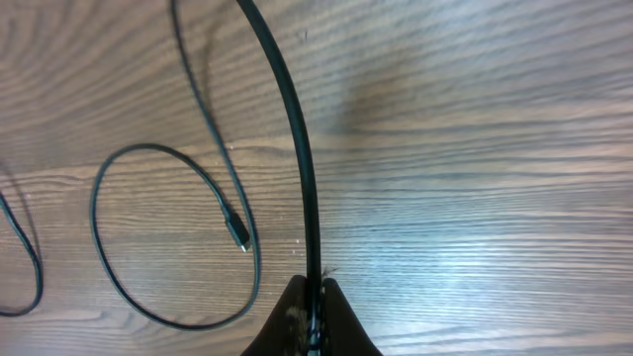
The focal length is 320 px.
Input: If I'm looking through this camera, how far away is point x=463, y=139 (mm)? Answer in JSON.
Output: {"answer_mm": 199}
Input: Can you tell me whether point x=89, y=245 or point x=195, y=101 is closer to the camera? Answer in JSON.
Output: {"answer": "point x=195, y=101"}
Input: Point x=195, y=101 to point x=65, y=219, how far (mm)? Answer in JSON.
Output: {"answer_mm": 198}
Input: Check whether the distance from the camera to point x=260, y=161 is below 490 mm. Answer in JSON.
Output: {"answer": true}
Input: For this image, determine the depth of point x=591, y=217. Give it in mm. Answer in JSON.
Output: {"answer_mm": 196}
